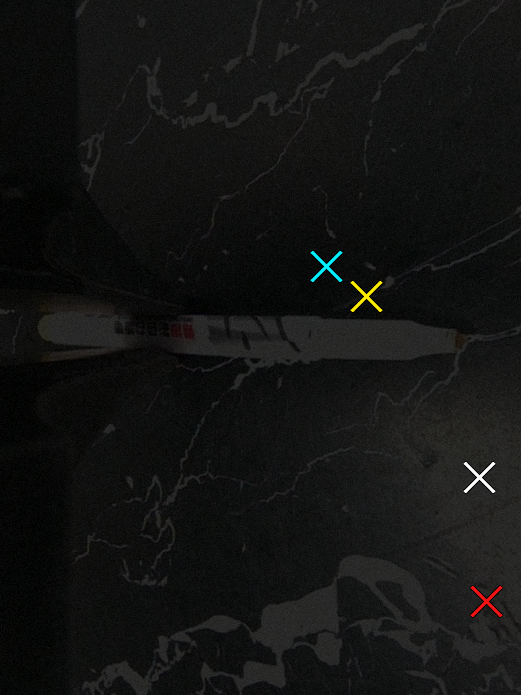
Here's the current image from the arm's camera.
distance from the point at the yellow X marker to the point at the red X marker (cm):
6.6
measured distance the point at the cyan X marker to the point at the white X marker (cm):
5.5
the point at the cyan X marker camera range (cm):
12.1
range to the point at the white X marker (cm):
10.6
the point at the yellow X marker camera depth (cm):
11.7
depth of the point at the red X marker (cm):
10.7
